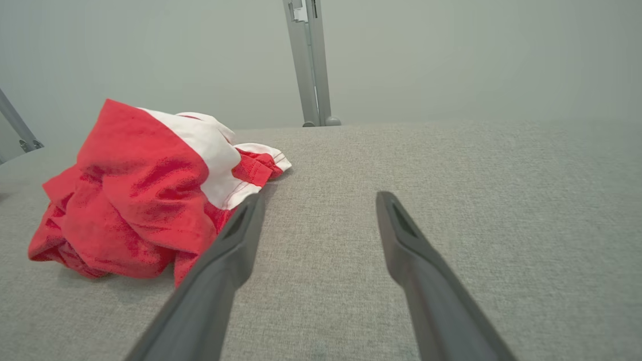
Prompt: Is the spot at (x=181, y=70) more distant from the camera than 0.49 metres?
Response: yes

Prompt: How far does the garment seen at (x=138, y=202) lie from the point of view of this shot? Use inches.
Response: Looks like 7 inches.

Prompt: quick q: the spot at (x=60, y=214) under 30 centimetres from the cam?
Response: yes

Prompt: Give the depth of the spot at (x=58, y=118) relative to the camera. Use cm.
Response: I'd say 83 centimetres.

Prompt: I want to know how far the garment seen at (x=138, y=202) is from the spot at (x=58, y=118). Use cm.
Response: Around 100 centimetres.

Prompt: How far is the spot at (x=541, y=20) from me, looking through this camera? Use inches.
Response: 21 inches.

